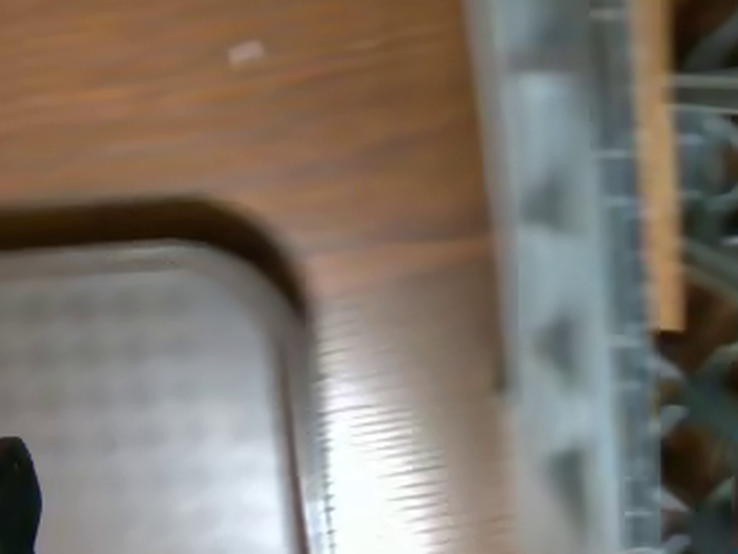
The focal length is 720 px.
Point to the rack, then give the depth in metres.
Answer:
[599,171], 0.152 metres

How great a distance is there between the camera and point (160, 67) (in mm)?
246

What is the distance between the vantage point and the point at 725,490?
0.27 m

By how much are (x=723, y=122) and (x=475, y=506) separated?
6.69 inches

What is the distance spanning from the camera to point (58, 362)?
0.27 metres

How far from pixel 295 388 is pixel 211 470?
0.158 feet

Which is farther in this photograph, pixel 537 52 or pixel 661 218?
pixel 661 218

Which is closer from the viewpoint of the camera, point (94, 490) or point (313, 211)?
point (313, 211)

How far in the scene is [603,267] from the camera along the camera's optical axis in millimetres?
159

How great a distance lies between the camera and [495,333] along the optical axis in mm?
272

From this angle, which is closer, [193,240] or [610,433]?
[610,433]

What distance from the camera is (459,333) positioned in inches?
10.69

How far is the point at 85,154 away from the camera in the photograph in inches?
10.00

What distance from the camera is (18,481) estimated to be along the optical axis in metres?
0.09

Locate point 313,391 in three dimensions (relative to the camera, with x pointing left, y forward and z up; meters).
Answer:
(0.021, 0.278, -0.043)

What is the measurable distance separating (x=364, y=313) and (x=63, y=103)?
131 millimetres

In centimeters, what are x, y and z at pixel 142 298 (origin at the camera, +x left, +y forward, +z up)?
(8.3, 26.4, -0.7)

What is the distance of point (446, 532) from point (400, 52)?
188 mm
